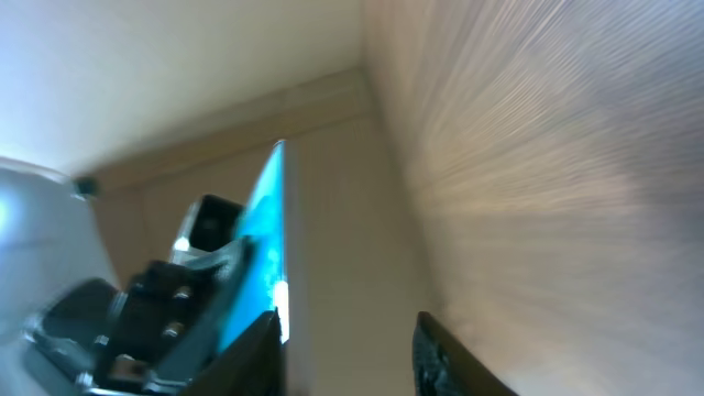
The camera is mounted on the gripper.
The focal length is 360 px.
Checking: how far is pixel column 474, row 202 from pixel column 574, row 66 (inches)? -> 9.0 in
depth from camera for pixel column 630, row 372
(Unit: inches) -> 8.4 in
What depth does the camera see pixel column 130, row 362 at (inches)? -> 6.9 in
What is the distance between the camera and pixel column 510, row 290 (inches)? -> 14.5 in
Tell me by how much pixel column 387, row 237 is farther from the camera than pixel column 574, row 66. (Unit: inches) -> 23.8 in
